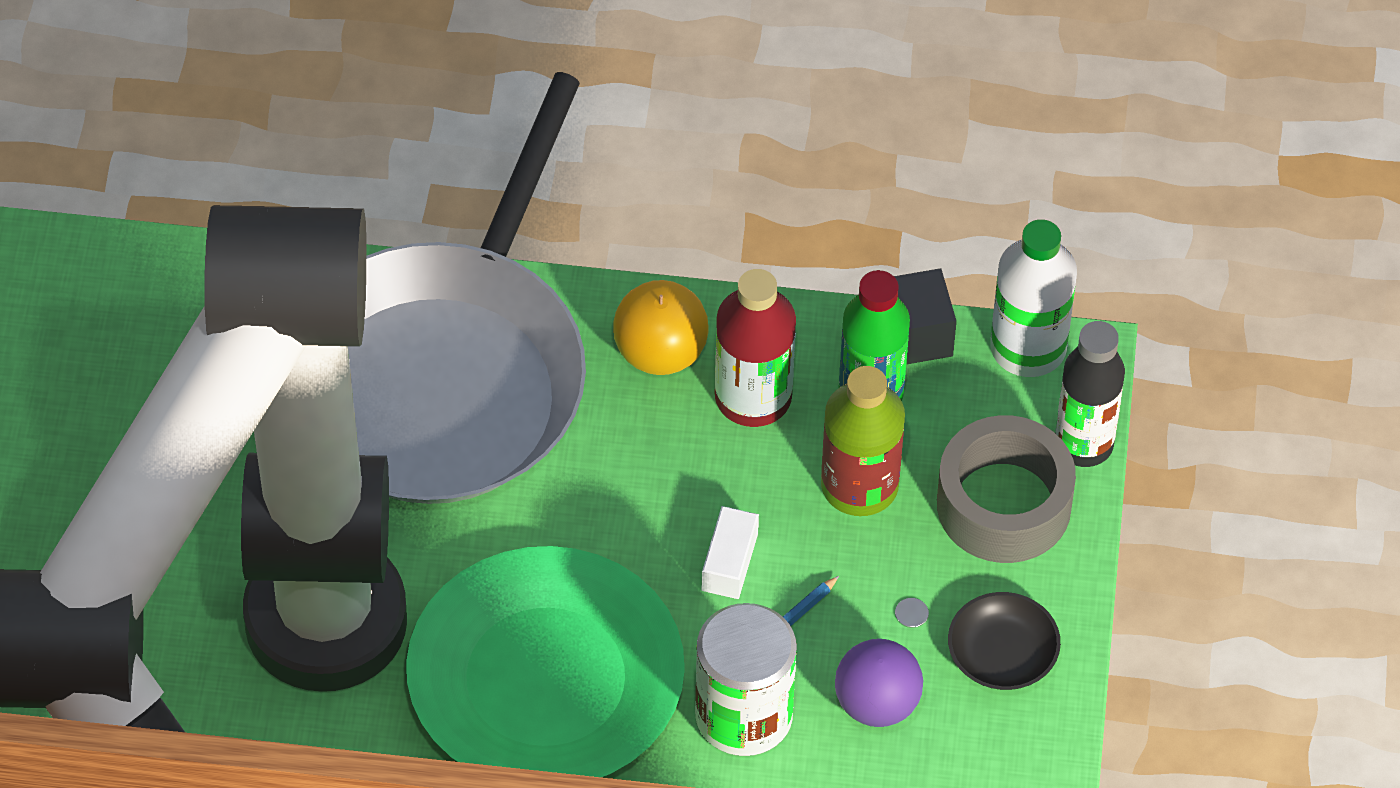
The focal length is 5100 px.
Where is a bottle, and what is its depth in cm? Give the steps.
Pixel: (1033, 302)
Edge pixels: (995, 293), (1072, 302)
Size in pixels = sqrt((1072 - 995)^2 + (302 - 293)^2) = 78 px
Physical size: about 6.1 cm
Distance = focal length * physical size / size in pixels = 5100 * 6.1 / 78 = 398.8 cm
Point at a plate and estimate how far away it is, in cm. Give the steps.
Pixel: (545, 663)
Edge pixels: (409, 643), (683, 673)
Size in pixels = sqrt((683 - 409)^2 + (673 - 643)^2) = 276 px
Physical size: about 21.0 cm
Distance = focal length * physical size / size in pixels = 5100 * 21.0 / 276 = 388.0 cm
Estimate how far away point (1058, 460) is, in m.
3.942
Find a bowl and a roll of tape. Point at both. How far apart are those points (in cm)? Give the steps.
Bowl: pixel (1004, 640), depth: about 390.5 cm
Roll of tape: pixel (1011, 449), depth: about 397.7 cm
Difference across the image: about 14.6 cm
Depth difference = 397.7 - 390.5 = 7.2 cm
Straight-line distance = sqrt(difference across the image^2 + depth difference^2) = sqrt(14.6^2 + 7.2^2) = 16.3 cm
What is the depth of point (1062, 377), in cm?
393.5
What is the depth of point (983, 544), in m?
3.931
